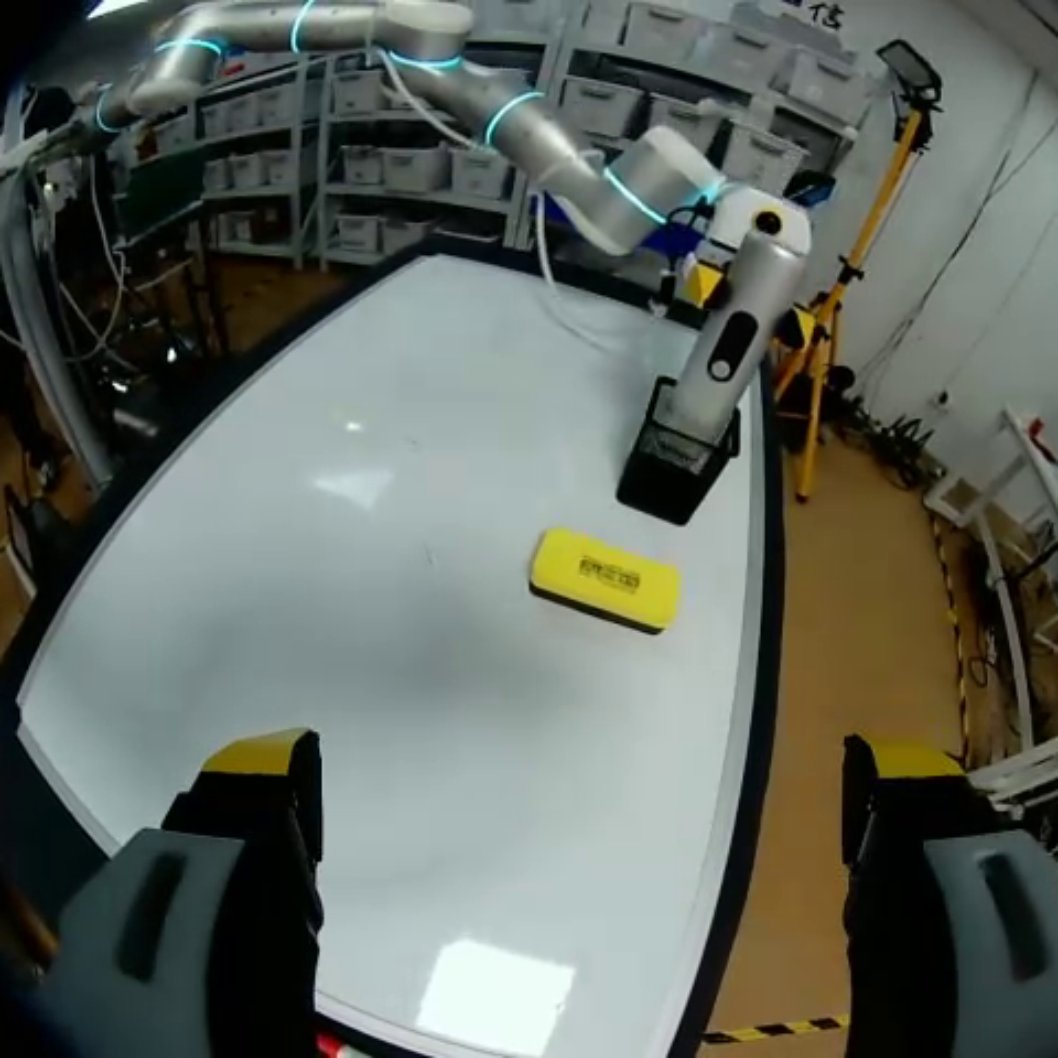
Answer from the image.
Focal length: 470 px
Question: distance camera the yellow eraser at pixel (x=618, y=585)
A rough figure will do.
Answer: Estimated at 13 in.

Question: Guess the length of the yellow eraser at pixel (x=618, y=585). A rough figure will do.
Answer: It's 4 in long.

